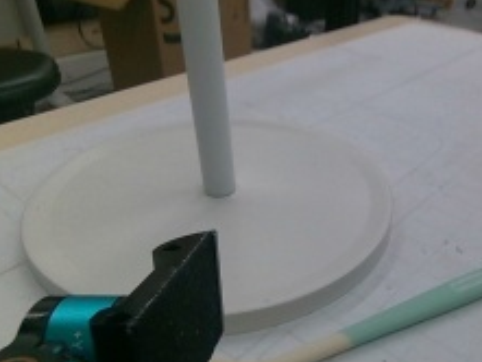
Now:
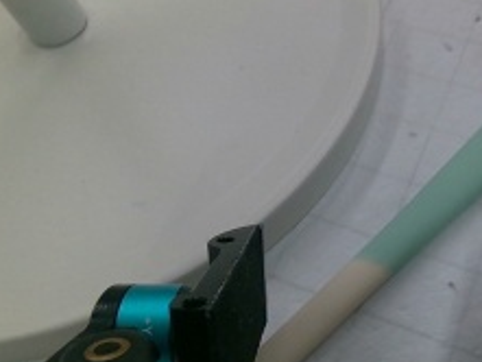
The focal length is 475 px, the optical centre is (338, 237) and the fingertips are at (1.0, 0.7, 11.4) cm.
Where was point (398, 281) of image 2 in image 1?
[355, 351]
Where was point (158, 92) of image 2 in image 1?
[259, 231]
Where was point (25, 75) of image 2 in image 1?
[194, 206]
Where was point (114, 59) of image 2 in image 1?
[242, 210]
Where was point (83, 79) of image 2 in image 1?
[223, 215]
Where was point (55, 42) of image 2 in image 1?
[215, 194]
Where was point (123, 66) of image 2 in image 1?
[246, 214]
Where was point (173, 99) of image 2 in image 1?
[266, 236]
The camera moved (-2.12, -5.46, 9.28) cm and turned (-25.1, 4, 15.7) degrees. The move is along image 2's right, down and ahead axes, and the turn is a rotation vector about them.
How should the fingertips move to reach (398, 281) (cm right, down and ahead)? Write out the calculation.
Match in image 1: (355, 351)
Lens distortion: small
Without the rotation = (355, 351) rotated by (25.1, -4, -15.7) degrees = (323, 138)
Disparity in y = 138 − 281 = -143 px
Pixels from centre = 138 − 237 = -99 px
Depth = (focal length × move down − pixels from centre × move ahead) / disparity = (475 × (-5.46) − (-99) × 9.28) / (-143) = (-2593.5 − (-918.72)) / (-143) = -1674.78 / (-143) = 11.7 cm
Right of the camera = (x − centre x) × depth / focal length = (398 − 338) × 11.7 / 475 = 1.5 cm
Down from the camera = (y − centre y) × depth / focal length = (281 − 237) × 11.7 / 475 = 1.1 cm
From the fingertips = (right, down, depth) − fingertips = (1.5, 1.1, 11.7) − (1.0, 0.7, 11.4) = (0.5, 0.4, 0.3) cm
Between the fingers? yes
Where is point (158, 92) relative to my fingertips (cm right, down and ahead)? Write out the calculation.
Match in image 1: (259, 231)
Lens distortion: small
Without the rotation = (259, 231) rotated by (25.1, -4, -15.7) degrees = (185, 39)
Disparity in y = 39 − 92 = -53 px
Pixels from centre = 39 − 237 = -198 px
Depth = (focal length × move down − pixels from centre × move ahead) / disparity = (475 × (-5.46) − (-198) × 9.28) / (-53) = (-2593.5 − (-1837.44)) / (-53) = -756.06 / (-53) = 14.3 cm
Right of the camera = (x − centre x) × depth / focal length = (158 − 338) × 14.3 / 475 = -5.4 cm
Down from the camera = (y − centre y) × depth / focal length = (92 − 237) × 14.3 / 475 = -4.4 cm
From the fingertips = (right, down, depth) − fingertips = (-5.4, -4.4, 14.3) − (1.0, 0.7, 11.4) = (-6.4, -5.1, 2.9) cm
Between the fingers? no
